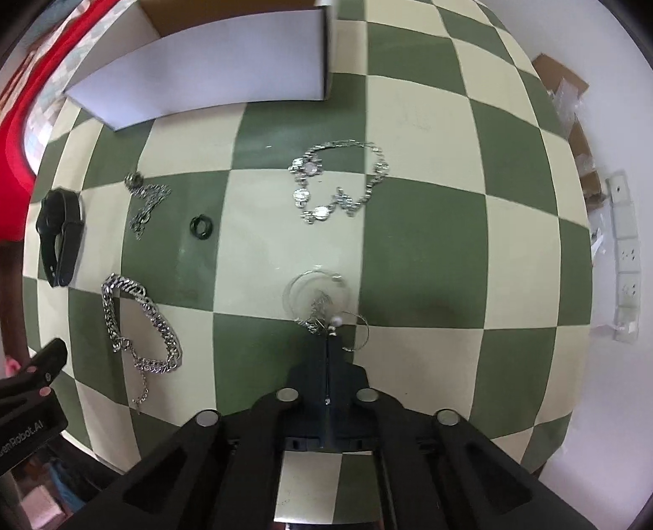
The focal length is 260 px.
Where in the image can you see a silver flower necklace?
[341,181]

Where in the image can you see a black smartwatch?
(60, 238)

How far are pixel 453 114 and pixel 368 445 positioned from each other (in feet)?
0.609

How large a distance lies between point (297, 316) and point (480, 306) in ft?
0.331

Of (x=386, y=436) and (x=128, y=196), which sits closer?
(x=386, y=436)

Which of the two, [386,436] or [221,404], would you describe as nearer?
[386,436]

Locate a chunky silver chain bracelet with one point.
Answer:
[140, 324]

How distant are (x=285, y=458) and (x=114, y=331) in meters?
0.136

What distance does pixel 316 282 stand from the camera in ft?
0.416

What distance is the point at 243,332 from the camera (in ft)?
0.409

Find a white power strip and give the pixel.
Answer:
(624,261)

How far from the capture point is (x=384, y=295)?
12.6 cm

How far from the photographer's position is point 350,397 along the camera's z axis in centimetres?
8.1

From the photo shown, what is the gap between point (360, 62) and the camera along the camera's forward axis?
13.8 cm

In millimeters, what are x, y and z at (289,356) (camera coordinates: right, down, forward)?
(-19, 46, 124)

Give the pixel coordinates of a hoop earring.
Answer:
(324, 303)

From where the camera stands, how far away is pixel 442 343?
0.407 ft

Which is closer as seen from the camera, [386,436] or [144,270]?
[386,436]

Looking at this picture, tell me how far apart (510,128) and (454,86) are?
0.051 meters

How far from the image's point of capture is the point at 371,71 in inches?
5.41

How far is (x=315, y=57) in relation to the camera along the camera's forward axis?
0.106m

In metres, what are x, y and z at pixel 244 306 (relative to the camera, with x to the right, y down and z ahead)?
(-0.042, 0.021, 0.126)

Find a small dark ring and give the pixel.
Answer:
(201, 228)
